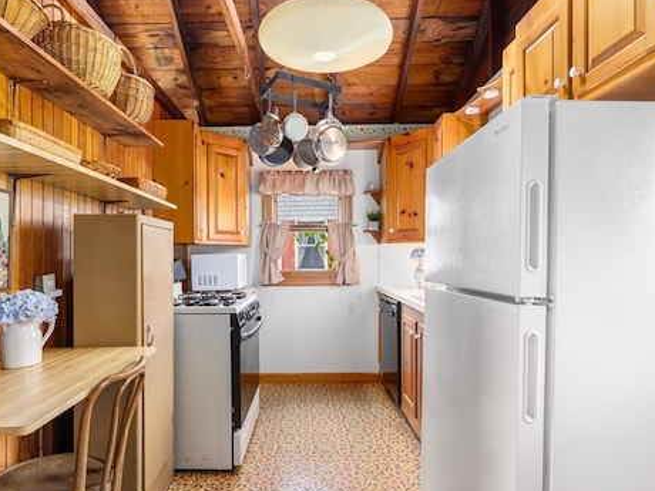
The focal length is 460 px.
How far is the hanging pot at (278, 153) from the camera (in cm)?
375.0
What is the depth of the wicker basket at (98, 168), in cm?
214.8
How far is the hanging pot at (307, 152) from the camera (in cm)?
379.5
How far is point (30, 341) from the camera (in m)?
1.726
